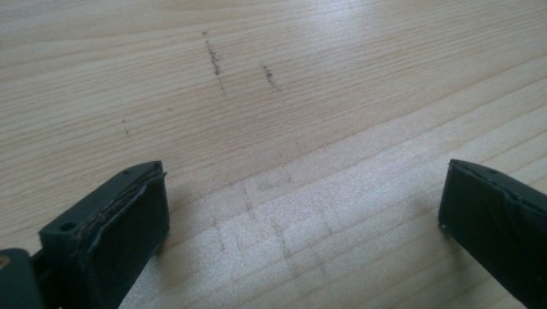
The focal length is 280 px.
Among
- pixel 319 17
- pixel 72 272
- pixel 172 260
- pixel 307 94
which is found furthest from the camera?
pixel 319 17

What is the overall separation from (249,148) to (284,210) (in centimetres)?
2.8

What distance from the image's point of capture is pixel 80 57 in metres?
0.131

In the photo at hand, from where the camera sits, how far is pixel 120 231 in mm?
62

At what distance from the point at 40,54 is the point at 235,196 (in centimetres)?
11.9

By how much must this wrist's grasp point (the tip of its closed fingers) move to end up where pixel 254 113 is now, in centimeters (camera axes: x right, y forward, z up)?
(-1.8, 0.4, 2.3)

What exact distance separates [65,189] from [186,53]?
3.01 inches

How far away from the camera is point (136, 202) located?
2.65 inches

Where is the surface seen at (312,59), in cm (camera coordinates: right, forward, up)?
(1.9, 12.9, 4.4)

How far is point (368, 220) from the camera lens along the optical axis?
9.7cm

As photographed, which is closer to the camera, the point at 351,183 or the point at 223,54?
the point at 351,183

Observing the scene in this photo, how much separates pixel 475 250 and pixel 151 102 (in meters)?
0.125

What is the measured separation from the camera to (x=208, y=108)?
0.118 m

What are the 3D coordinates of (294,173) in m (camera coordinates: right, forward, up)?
(0.008, 0.105, -0.007)

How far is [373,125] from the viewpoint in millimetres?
113

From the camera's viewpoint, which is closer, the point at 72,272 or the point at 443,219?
the point at 72,272

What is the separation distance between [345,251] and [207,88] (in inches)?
3.40

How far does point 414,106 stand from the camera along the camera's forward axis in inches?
4.62

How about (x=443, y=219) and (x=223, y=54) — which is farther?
(x=223, y=54)

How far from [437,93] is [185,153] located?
0.110 meters

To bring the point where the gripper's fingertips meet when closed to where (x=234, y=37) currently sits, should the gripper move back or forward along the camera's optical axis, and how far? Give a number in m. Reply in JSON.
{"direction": "forward", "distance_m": 0.023}

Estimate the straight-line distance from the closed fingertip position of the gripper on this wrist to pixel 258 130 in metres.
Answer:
0.023

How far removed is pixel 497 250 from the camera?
68mm

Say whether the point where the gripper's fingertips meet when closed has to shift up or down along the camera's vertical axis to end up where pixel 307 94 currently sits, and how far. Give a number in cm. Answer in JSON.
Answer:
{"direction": "up", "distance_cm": 3.2}

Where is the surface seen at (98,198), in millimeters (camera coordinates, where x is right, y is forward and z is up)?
(-38, 61, -10)

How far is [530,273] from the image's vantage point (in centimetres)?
6.0

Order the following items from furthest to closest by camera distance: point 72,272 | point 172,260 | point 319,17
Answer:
point 319,17
point 172,260
point 72,272
